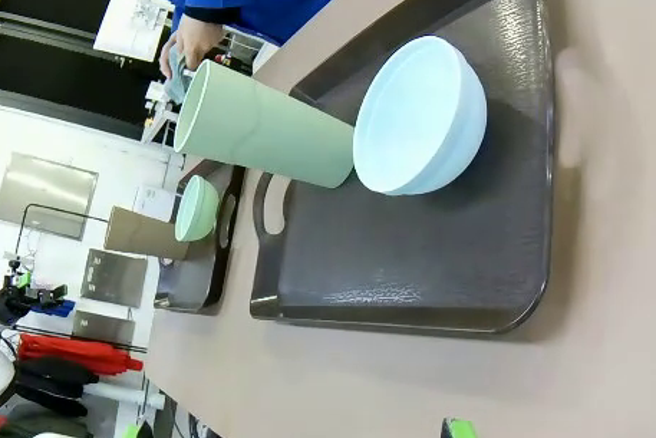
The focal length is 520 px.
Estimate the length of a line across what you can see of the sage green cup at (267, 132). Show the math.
Real size ≈ 7.1 cm
Edge pixels: (259, 168), (278, 92)
Apparent size = sqrt((278 - 259)^2 + (168 - 92)^2) = 78 px
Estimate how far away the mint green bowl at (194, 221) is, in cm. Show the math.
Real size ≈ 9.8 cm
Edge pixels: (191, 240), (206, 180)
Apparent size = sqrt((206 - 191)^2 + (240 - 180)^2) = 62 px
Depth = focal length * real size / apparent size = 520 * 9.8 / 62 = 82.2 cm
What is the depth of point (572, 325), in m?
0.249
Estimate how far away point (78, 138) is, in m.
4.225
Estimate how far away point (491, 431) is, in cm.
28.3
